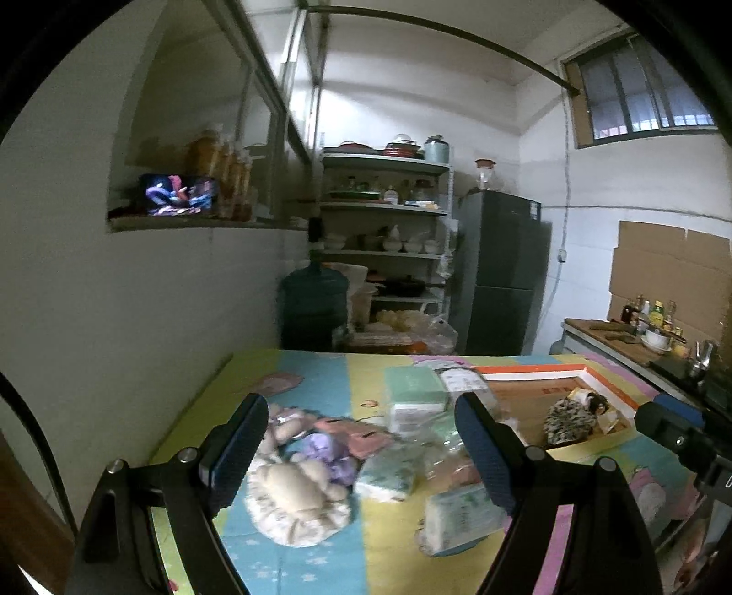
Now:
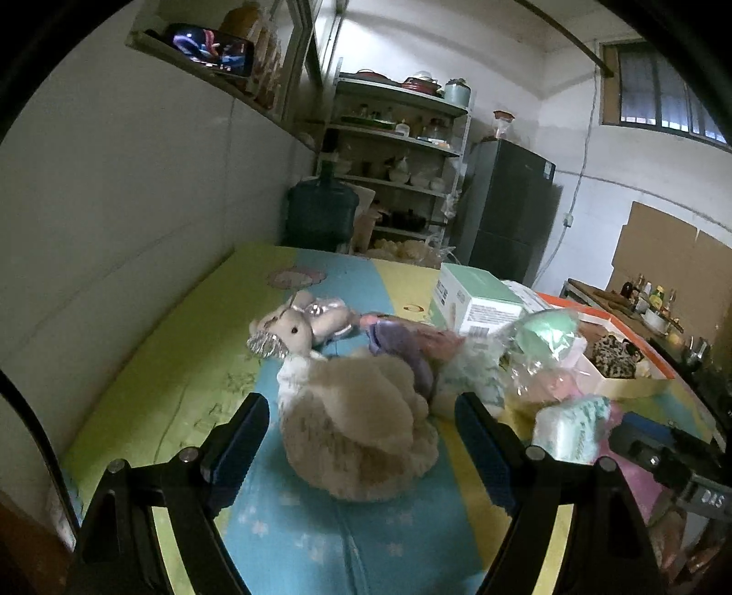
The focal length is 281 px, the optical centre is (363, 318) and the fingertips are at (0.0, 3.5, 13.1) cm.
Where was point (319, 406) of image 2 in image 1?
[266, 490]
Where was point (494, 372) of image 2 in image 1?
[408, 463]
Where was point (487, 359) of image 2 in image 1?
[408, 451]
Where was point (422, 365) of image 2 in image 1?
[345, 463]
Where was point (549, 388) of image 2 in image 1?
[453, 474]
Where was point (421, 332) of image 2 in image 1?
[351, 436]
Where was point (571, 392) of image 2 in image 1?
[469, 478]
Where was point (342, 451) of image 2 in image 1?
[281, 517]
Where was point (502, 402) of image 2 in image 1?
[406, 487]
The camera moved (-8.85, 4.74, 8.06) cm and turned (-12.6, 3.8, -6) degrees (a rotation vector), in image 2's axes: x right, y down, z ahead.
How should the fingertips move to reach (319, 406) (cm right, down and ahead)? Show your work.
In image 1: (266, 490)
Lens distortion: too large to triangulate
Estimated depth ≈ 14.2 cm
Right of the camera ≈ -2.3 cm
Down from the camera ≈ 4.6 cm
From the fingertips = (right, down, depth) - fingertips = (-2.3, 4.6, 14.2) - (0.0, 3.5, 13.1) = (-2.3, 1.1, 1.1) cm
If I closed now, would that point be between the fingertips? maybe
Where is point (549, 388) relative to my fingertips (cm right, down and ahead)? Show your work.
In image 1: (453, 474)
Lens distortion: too large to triangulate
Estimated depth ≈ 17.1 cm
Right of the camera ≈ 13.8 cm
Down from the camera ≈ 5.2 cm
From the fingertips = (right, down, depth) - fingertips = (13.8, 5.2, 17.1) - (0.0, 3.5, 13.1) = (13.8, 1.7, 4.0) cm
If I closed now, would that point be between the fingertips? no
